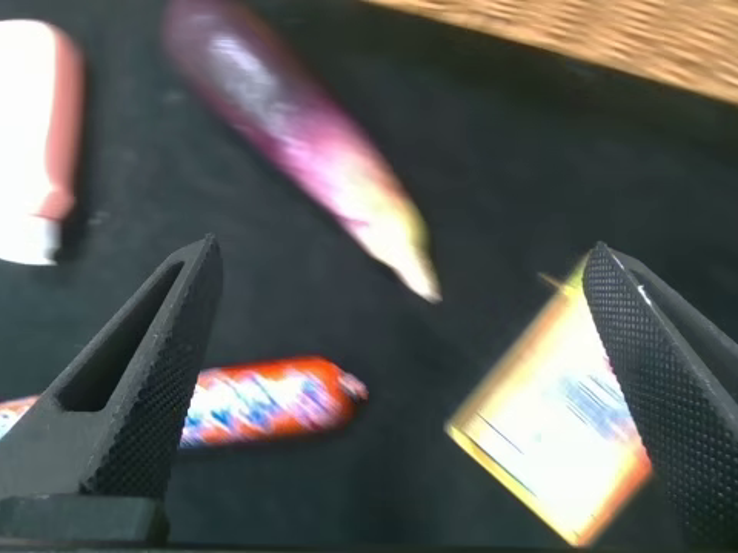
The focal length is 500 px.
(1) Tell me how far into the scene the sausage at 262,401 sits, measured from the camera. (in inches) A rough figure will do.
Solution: 8 in.
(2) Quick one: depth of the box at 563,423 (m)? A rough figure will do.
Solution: 0.19 m.
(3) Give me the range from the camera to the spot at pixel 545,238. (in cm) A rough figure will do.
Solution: 21 cm.
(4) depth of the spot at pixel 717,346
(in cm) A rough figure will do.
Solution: 9 cm.
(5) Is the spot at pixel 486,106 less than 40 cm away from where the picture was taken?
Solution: Yes.
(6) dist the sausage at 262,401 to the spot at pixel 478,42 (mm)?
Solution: 185 mm.
